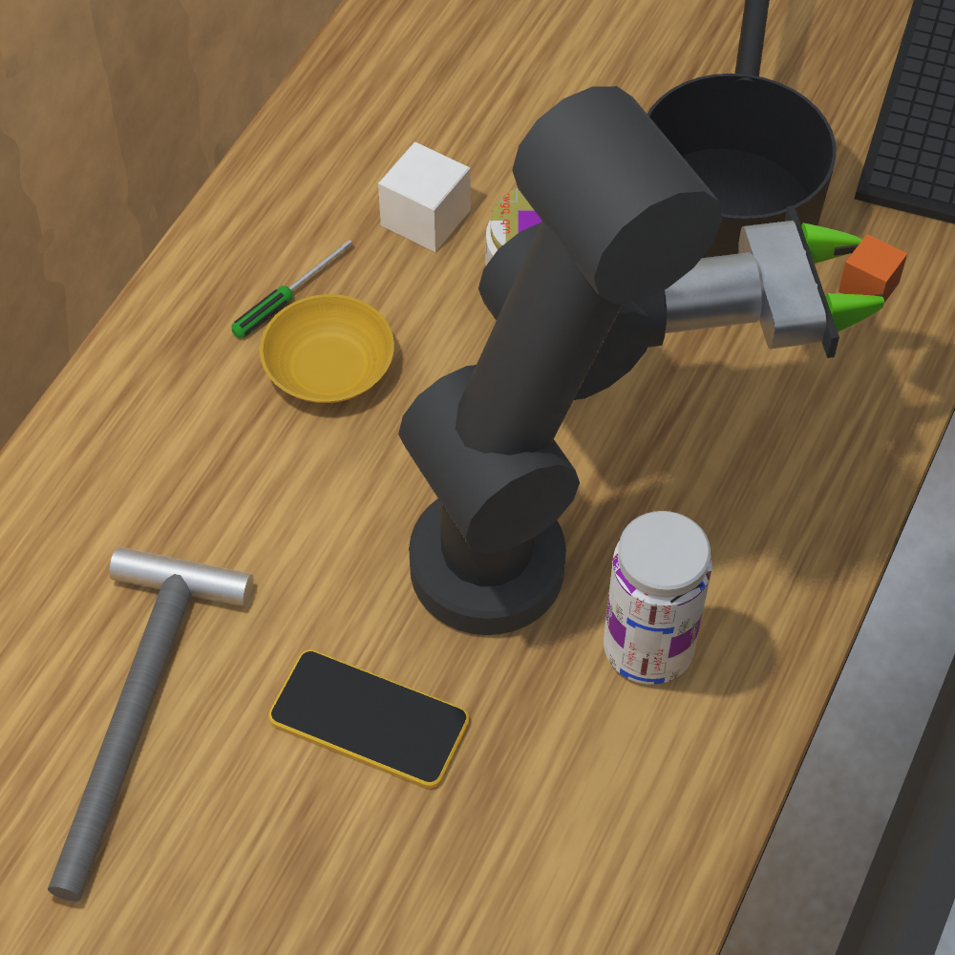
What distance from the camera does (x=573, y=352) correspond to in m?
1.25

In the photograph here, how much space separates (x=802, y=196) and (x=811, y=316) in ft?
1.11

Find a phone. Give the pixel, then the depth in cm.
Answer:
(370,718), 142.8 cm

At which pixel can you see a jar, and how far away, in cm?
(656,597), 134.2 cm

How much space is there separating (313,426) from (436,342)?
0.445 ft

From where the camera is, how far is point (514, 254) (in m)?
1.42

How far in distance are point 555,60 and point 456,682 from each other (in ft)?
2.22

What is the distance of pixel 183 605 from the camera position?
1.47 meters

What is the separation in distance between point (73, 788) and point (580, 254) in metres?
0.57

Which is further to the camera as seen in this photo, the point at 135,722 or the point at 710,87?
the point at 710,87

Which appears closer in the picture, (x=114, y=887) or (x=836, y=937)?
(x=114, y=887)

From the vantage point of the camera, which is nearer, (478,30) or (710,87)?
(710,87)

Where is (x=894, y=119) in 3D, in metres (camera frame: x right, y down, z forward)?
(0.388, -0.333, 1.754)

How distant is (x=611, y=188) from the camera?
45.30 inches

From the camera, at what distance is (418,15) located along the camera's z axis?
1853 mm

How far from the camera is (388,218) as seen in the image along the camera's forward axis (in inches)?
66.48

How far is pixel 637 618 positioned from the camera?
1368 millimetres

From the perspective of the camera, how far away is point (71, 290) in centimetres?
205.4

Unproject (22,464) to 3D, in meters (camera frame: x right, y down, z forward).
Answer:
(-0.378, -0.011, 1.564)
